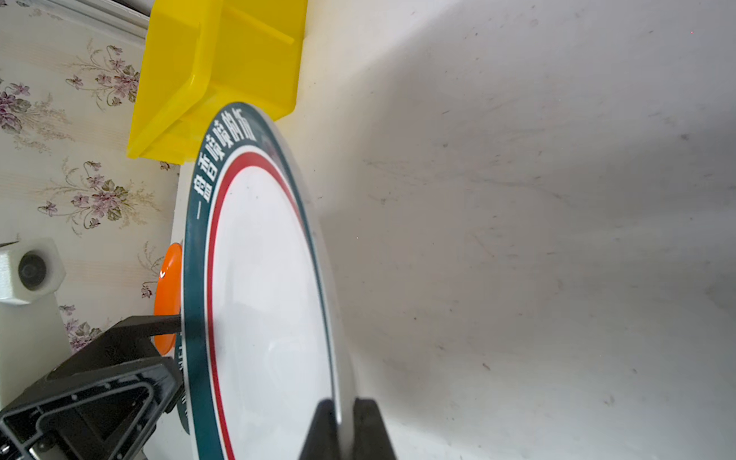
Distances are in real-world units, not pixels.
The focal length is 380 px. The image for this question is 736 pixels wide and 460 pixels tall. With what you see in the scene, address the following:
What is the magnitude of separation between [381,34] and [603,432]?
9.55 inches

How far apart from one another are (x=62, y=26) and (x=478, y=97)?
0.790 meters

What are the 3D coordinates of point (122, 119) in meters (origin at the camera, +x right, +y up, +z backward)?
(-0.465, 0.196, -0.676)

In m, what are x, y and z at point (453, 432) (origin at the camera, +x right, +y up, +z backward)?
(0.040, -0.089, -0.190)

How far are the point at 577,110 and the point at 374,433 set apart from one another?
0.146 meters

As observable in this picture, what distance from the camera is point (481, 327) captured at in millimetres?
184

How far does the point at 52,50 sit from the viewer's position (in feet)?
2.001

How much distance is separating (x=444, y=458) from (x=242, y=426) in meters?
0.097

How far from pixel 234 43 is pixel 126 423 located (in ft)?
0.875

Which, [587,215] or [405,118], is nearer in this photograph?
[587,215]

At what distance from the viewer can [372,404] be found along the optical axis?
85 mm

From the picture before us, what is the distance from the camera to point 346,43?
30.0cm

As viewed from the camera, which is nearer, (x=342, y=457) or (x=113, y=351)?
(x=342, y=457)

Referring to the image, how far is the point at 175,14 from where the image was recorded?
0.576 meters

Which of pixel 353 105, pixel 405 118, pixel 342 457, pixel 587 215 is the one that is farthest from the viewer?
pixel 353 105

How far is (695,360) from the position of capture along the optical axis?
129 millimetres

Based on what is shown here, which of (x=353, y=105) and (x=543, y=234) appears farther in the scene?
(x=353, y=105)

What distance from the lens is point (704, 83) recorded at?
132 mm

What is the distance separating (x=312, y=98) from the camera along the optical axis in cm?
32.9

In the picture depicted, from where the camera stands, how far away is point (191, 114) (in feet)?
1.174

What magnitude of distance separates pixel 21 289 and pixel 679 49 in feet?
1.049

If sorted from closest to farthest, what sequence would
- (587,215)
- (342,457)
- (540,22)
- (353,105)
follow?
(342,457), (587,215), (540,22), (353,105)

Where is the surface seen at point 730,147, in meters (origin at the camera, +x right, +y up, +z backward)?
(0.114, 0.025, -0.126)
